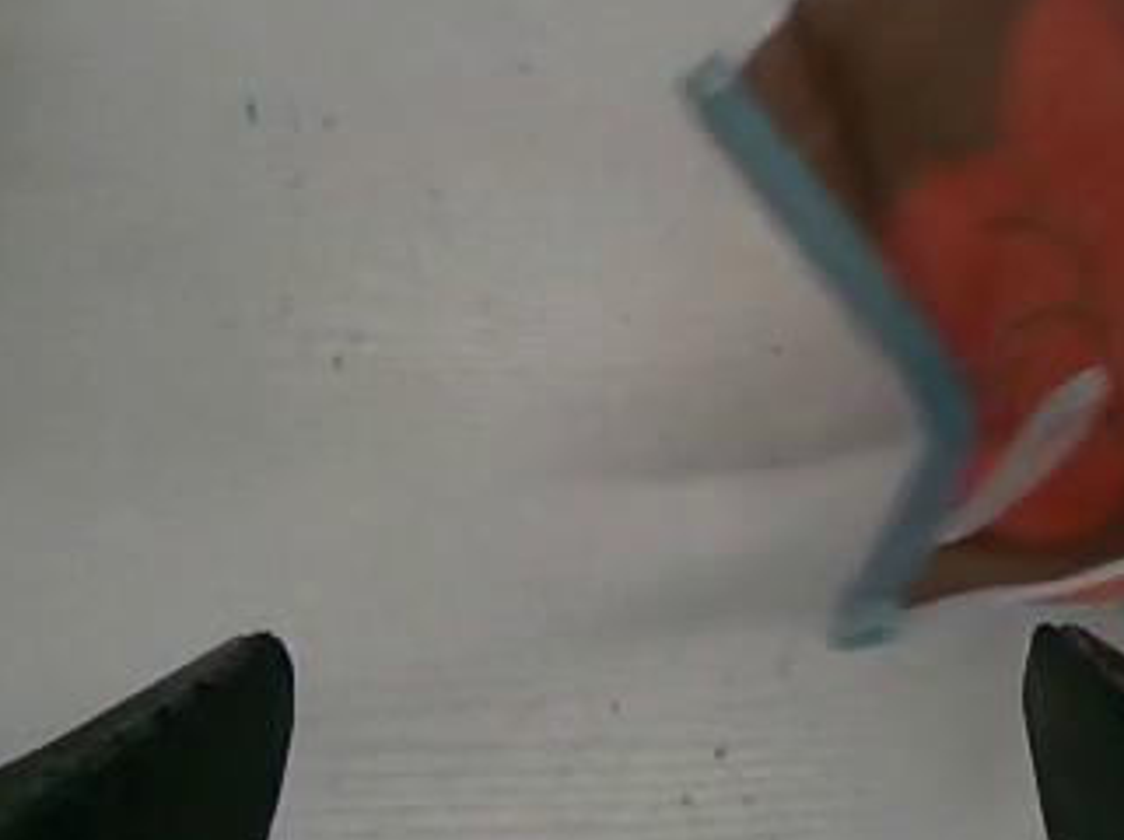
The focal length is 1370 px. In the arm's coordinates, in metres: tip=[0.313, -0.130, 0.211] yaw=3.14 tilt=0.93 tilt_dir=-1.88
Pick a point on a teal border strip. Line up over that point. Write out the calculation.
Teal border strip: pixel (719, 96)
Where the gripper would land: (386, 541)
Gap right in the picture: about 0.088 m
Gap up in the picture: about 0.120 m
Picture right, in the arm's axes = (cos(yaw), sin(yaw)) = (cos(3.14), sin(3.14)) = (-1.000, 0.002)
Picture up, in the arm's axes = (-sin(yaw), cos(yaw)) = (-0.002, -1.000)
Move = gap right * picture right + gap up * picture up = 0.088 * (-1.000, 0.002) + 0.120 * (-0.002, -1.000) = (-0.088, -0.120) m
Goal = tip + move = (0.313, -0.130) + (-0.088, -0.120) = (0.225, -0.250) m
Distance to move = sqrt((-0.088)^2 + (-0.120)^2) = 0.149 m
Already lined up (within 0.02 m)? 0.149 >= 0.02, so no
